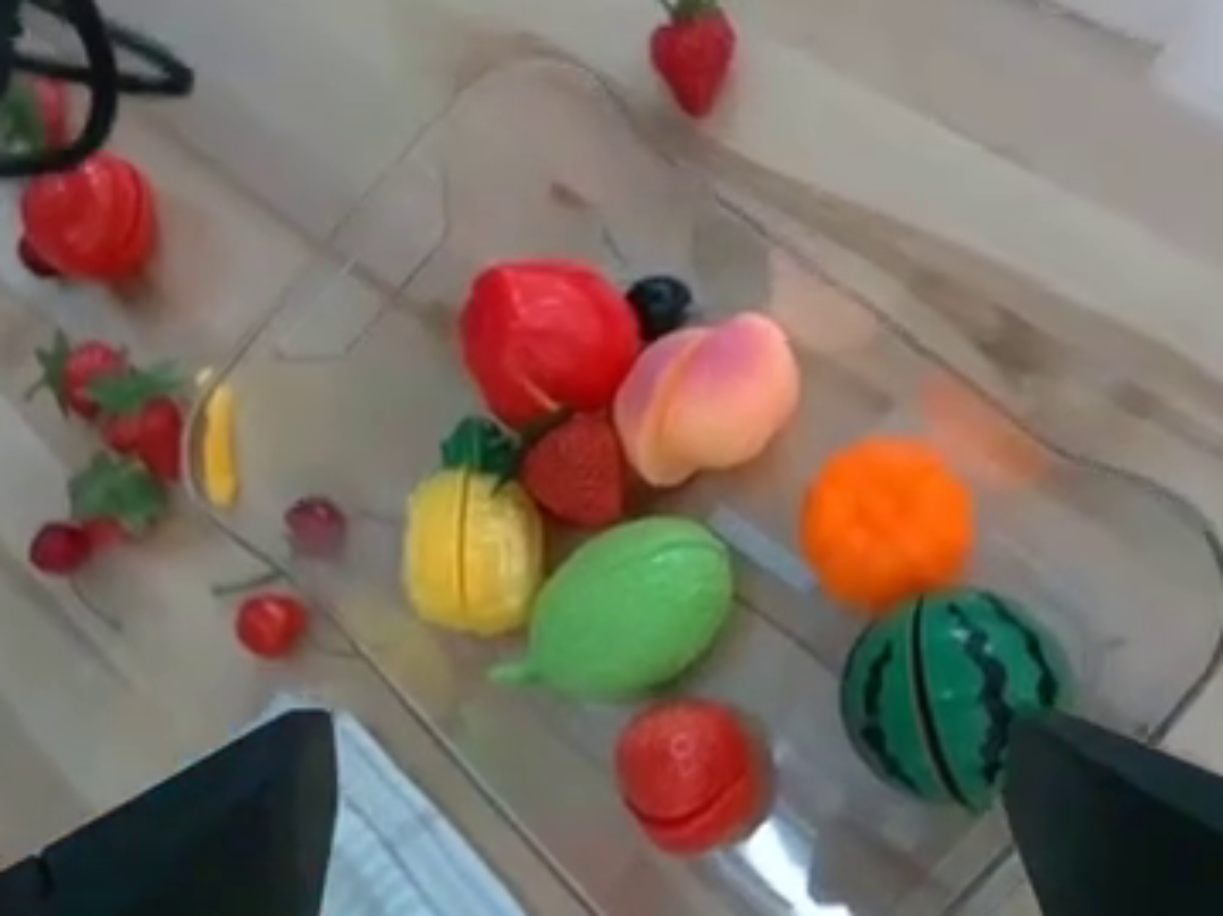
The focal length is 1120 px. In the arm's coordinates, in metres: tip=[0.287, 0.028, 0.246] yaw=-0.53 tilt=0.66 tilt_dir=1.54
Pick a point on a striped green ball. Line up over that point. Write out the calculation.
Striped green ball: at (945, 696)
Spot straight below the gripper: (908, 790)
Offset right in the image ≈ 0.011 m
Offset up in the image ≈ 0.024 m
Image right, in the arm's axes = (cos(yaw), sin(yaw)) = (cos(-0.53), sin(-0.53)) = (0.863, -0.506)
Image up, in the arm's axes = (-sin(yaw), cos(yaw)) = (0.506, 0.863)
Move = offset right * image right + offset up * image up = 0.011 * (0.863, -0.506) + 0.024 * (0.506, 0.863) = (0.022, 0.015) m
Goal = tip + move = (0.287, 0.028) + (0.022, 0.015) = (0.309, 0.043) m
Length of the move = sqrt(0.022^2 + 0.015^2) = 0.027 m
Lined up before moving (within 0.02 m)? 0.027 >= 0.02, so no
